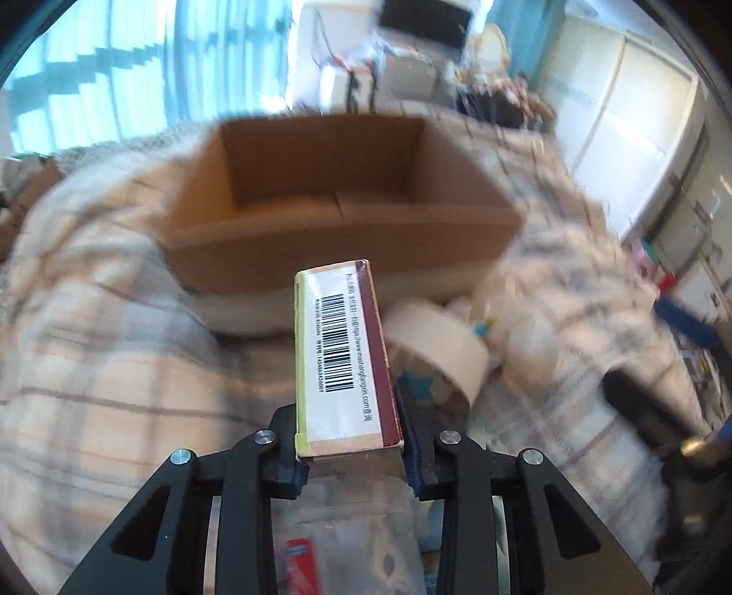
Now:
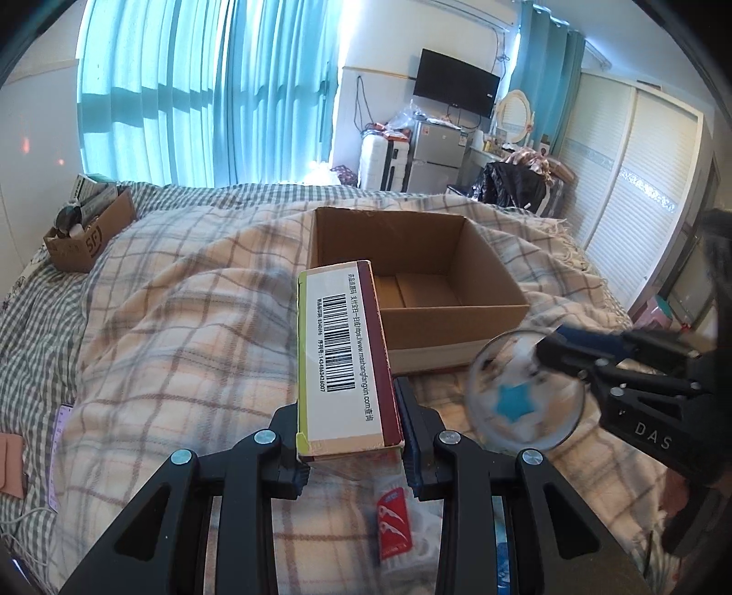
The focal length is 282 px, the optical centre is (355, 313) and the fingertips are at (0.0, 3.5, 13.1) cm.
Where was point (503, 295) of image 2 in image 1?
[484, 208]
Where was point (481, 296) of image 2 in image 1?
[452, 208]
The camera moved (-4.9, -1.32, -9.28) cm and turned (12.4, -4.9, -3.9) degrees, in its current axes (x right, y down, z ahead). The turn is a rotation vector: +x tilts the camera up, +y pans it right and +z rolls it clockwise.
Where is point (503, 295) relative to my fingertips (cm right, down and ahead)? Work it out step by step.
Same point in image 1: (484, 208)
Lens distortion: too large to triangulate
Estimated depth ~ 29.1 cm
Right of the camera ~ 16.9 cm
Down from the camera ~ -2.0 cm
Offset = (right, down, depth) - fingertips = (16.9, -2.0, 29.1) - (0.0, 3.5, 13.1) = (16.9, -5.5, 16.0) cm
Between the fingers? no
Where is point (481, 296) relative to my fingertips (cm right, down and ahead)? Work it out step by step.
Same point in image 1: (452, 208)
Lens distortion: too large to triangulate
Estimated depth ~ 33.7 cm
Right of the camera ~ 16.3 cm
Down from the camera ~ -2.2 cm
Offset = (right, down, depth) - fingertips = (16.3, -2.2, 33.7) - (0.0, 3.5, 13.1) = (16.3, -5.7, 20.6) cm
Between the fingers? no
